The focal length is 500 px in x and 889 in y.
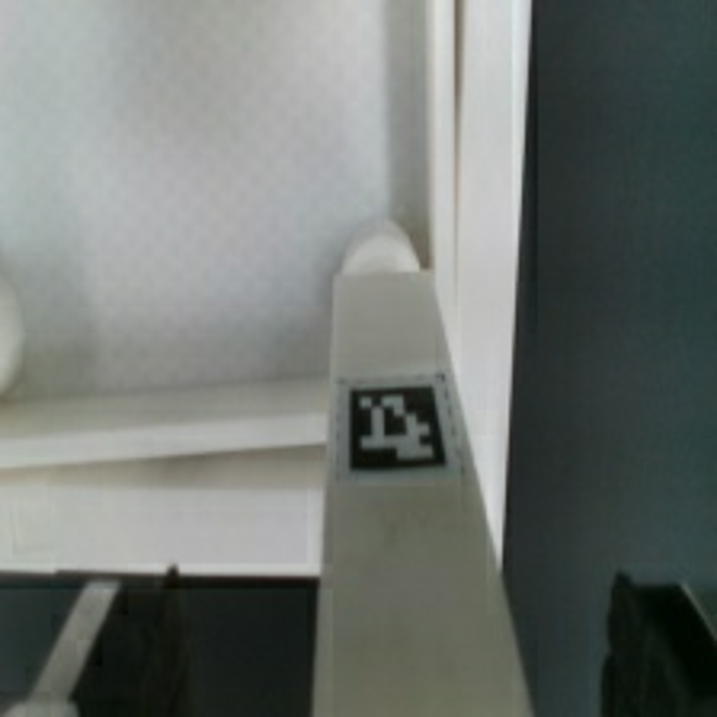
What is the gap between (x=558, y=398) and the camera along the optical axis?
0.210 meters

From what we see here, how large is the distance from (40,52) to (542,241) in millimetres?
198

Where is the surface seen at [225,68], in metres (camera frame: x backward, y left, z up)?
(-0.191, 0.052, 0.060)

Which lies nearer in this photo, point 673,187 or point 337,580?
point 337,580

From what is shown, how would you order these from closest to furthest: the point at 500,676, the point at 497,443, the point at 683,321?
the point at 500,676 < the point at 497,443 < the point at 683,321

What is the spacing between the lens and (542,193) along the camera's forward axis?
0.645 feet

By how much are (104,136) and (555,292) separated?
0.591 feet

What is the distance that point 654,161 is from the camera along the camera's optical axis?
19.4 centimetres

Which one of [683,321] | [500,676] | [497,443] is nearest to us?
[500,676]

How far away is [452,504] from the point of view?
0.327 feet

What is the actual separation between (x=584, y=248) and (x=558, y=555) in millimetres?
76

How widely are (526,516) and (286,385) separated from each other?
4.23 inches

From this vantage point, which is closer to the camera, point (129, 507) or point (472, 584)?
point (472, 584)

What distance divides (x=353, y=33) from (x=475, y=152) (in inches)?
2.13

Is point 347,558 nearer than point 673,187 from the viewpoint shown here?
Yes

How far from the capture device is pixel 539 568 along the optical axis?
0.728 feet

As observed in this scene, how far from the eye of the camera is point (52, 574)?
0.228 meters

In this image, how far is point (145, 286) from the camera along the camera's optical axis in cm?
20.4

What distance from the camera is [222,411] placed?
0.192 metres

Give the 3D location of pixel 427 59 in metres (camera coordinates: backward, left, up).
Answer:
(-0.188, -0.024, 0.061)

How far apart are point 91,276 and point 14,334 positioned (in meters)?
0.034

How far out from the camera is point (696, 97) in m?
0.190

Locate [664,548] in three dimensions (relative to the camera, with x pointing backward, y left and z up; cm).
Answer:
(-22.0, -13.0, -4.8)
